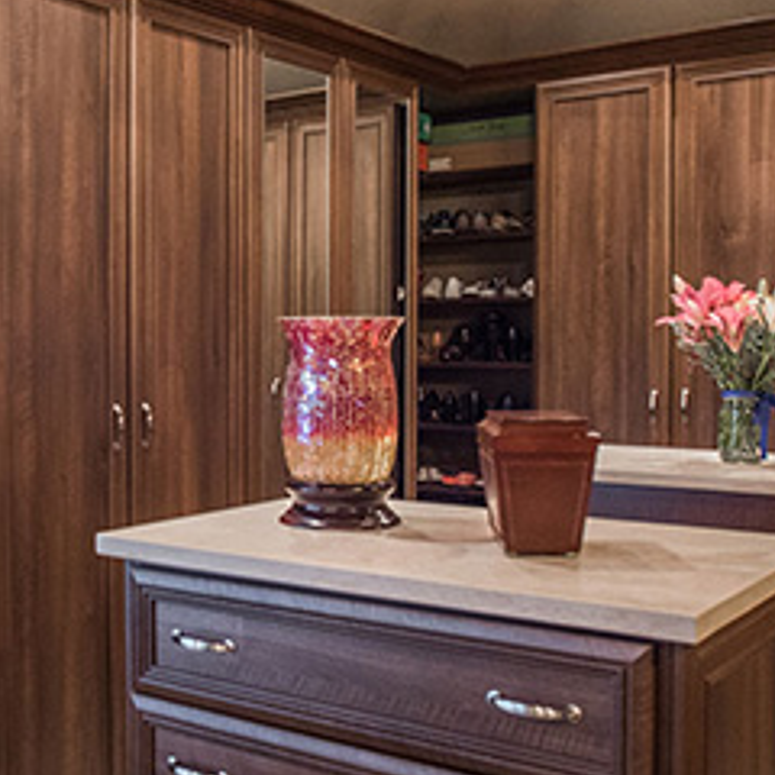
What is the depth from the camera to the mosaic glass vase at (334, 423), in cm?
160.3
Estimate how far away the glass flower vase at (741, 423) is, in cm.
255.1
